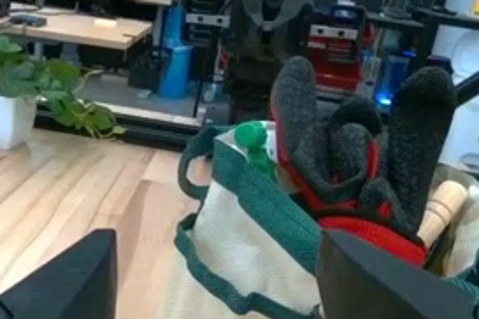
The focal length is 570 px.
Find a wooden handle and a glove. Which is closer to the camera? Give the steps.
Wooden handle: pixel (451, 193), depth ≈ 32.6 cm
Glove: pixel (358, 167), depth ≈ 28.6 cm
Depths: 28.6 < 32.6
Answer: glove
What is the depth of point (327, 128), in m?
0.316
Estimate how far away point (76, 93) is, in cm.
75.4
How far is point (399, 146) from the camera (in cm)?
29.5
